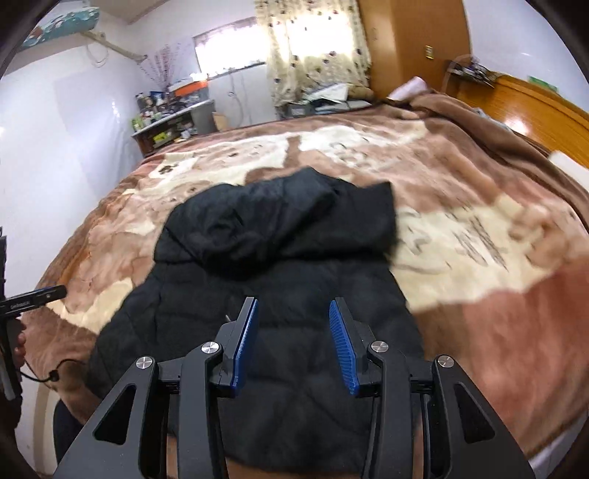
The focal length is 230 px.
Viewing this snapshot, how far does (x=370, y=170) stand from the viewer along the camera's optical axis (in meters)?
0.61

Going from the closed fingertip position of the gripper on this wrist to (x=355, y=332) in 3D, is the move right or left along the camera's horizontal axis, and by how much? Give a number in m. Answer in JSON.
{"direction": "right", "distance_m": 0.024}

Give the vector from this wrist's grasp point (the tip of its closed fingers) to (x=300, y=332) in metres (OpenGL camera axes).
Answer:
(0.008, -0.072, -0.147)

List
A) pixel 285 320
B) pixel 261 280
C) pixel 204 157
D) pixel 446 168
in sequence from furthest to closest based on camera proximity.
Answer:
pixel 204 157 > pixel 446 168 > pixel 261 280 > pixel 285 320

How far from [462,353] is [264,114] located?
88.47 inches

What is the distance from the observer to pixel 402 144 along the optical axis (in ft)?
2.33

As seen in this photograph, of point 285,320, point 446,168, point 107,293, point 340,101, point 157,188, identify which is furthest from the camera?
point 340,101

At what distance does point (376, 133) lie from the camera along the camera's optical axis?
834mm

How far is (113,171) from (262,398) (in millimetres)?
2085

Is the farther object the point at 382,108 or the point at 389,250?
the point at 382,108

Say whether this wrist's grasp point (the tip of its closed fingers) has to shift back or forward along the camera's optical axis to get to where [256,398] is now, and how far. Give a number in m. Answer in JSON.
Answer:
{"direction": "forward", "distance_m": 0.081}

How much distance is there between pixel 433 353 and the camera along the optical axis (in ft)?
0.80

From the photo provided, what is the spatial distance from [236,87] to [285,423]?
233.2cm

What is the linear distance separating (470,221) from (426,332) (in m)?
0.30

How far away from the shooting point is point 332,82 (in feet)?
5.25

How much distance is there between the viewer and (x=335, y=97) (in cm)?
149.6

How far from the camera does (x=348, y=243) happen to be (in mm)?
350

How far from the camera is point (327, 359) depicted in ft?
0.80

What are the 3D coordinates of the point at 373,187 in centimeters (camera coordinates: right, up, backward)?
(15.6, 11.7, -41.3)

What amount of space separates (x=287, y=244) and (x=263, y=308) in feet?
0.38

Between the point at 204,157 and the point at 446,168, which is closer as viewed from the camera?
the point at 446,168

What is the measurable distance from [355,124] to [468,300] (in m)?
0.94

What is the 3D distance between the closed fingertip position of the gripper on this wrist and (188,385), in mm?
82

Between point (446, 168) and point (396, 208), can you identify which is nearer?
point (396, 208)

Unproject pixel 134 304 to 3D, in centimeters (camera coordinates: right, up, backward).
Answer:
(-29.6, -10.7, -33.9)

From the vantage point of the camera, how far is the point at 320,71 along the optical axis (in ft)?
5.13

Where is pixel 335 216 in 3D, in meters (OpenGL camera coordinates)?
(0.074, 0.053, -0.383)
